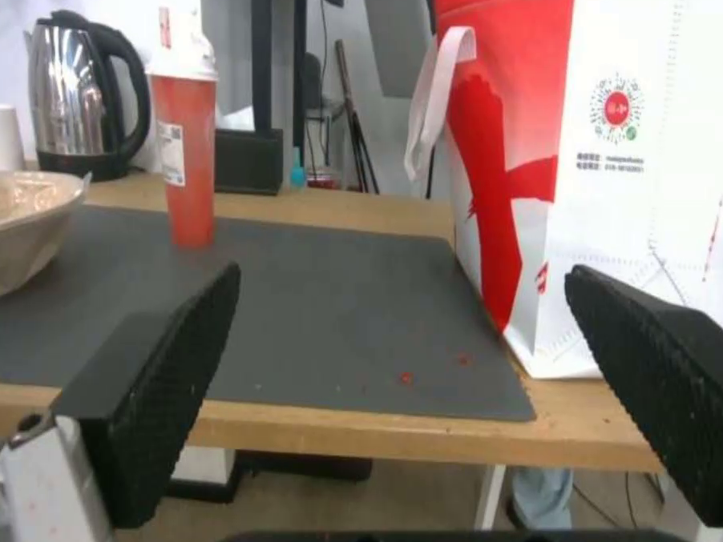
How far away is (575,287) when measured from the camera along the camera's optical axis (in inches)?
4.58

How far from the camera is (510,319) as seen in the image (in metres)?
0.40

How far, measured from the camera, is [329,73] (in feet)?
9.81

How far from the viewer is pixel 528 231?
36.3 centimetres

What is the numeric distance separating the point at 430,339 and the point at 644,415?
0.33m

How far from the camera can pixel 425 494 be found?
135.8cm

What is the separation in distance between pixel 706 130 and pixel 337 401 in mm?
363

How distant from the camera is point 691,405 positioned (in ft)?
0.24

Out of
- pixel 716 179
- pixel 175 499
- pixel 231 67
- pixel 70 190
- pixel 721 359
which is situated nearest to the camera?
pixel 721 359

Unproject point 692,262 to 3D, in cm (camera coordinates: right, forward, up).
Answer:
(30.3, 34.5, 0.5)

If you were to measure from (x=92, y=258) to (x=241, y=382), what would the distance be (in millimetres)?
306

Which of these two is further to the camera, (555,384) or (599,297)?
(555,384)

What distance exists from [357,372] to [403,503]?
1.11 m

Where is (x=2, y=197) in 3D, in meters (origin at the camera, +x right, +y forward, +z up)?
(-0.444, 0.487, 0.068)

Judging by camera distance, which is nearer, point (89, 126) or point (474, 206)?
point (474, 206)

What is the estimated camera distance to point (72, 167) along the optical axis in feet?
2.56

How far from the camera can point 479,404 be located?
13.20 inches
